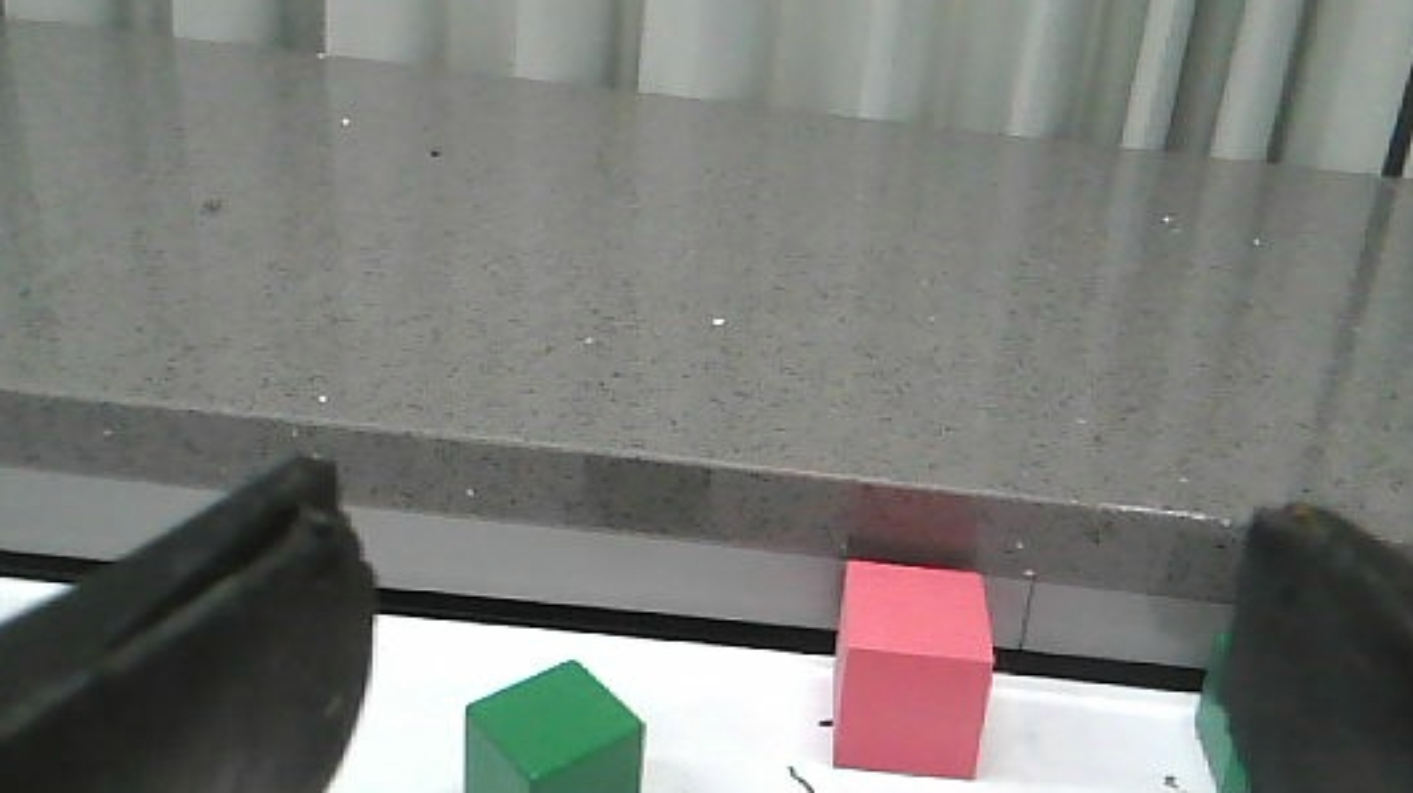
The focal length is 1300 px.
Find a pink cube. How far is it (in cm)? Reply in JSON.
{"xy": [914, 661], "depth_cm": 51.6}
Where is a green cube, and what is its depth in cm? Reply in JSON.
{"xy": [552, 741], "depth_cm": 46.6}
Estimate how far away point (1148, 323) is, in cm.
77.1
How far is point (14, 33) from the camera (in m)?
1.097
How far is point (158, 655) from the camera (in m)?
0.073
